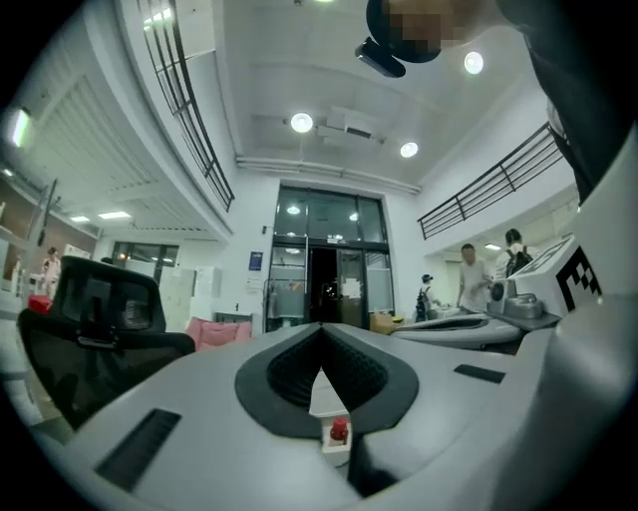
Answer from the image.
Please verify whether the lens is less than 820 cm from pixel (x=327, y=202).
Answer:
yes
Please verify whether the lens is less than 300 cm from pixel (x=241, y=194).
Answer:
no
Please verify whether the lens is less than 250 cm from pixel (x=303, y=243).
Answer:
no
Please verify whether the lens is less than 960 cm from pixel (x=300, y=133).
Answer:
yes
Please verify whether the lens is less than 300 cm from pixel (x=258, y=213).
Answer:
no
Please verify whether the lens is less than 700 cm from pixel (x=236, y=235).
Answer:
yes
